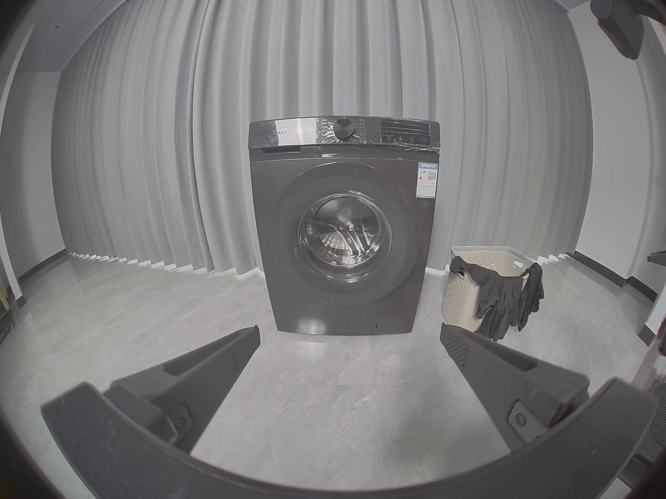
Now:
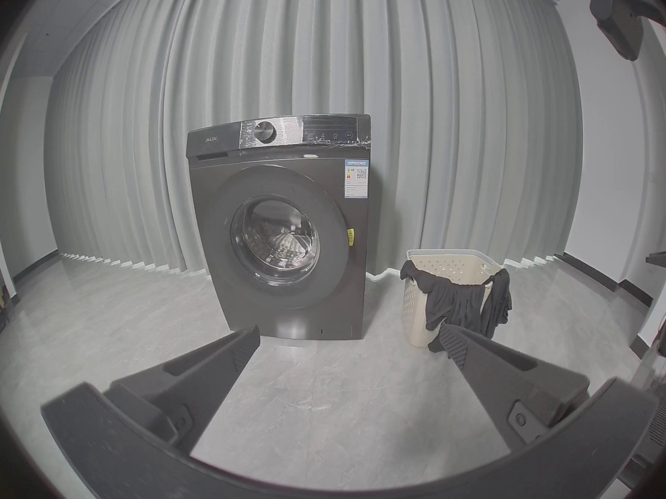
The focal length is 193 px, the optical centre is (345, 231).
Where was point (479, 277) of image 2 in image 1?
[513, 270]
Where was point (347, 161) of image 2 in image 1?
[420, 164]
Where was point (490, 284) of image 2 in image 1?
[526, 275]
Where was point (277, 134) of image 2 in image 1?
[356, 132]
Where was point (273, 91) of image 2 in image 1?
[316, 90]
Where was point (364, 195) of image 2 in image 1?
[432, 195]
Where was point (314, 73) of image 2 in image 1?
[357, 74]
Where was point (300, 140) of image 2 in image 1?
[379, 141]
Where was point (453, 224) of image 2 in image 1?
[479, 223]
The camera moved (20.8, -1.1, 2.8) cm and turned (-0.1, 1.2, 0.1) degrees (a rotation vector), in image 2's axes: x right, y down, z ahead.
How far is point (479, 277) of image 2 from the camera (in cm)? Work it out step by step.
In image 1: (513, 270)
Lens distortion: too large to triangulate
Depth ≈ 76.2 cm
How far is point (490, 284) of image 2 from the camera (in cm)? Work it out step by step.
In image 1: (526, 275)
Lens distortion: too large to triangulate
Depth ≈ 58.3 cm
